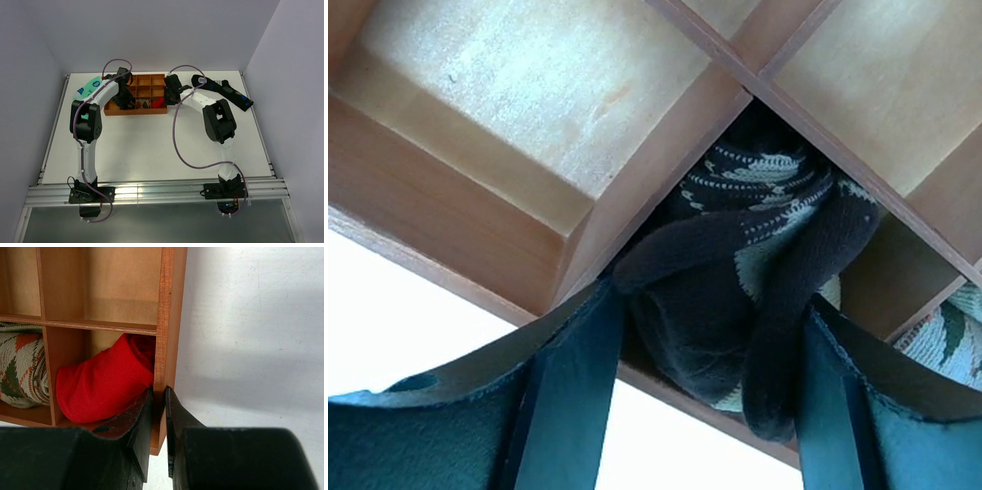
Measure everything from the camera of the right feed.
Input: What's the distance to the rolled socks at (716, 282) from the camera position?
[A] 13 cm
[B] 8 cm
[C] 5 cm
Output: [A]
